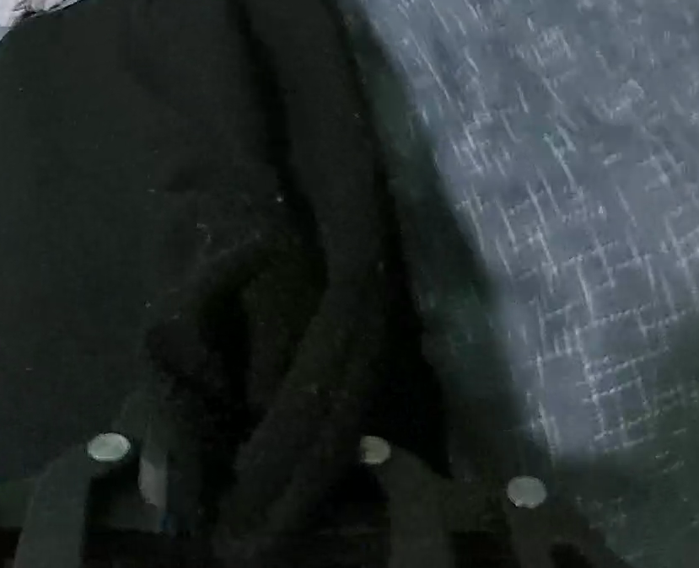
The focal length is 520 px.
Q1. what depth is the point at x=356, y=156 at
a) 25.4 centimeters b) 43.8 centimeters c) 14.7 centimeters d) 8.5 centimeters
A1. c)

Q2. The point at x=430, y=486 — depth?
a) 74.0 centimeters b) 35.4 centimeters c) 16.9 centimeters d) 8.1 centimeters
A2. d)

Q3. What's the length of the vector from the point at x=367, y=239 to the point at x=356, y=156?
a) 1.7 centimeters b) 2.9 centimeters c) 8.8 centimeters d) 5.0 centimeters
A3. b)

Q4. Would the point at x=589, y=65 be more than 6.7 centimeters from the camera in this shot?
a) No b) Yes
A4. b)

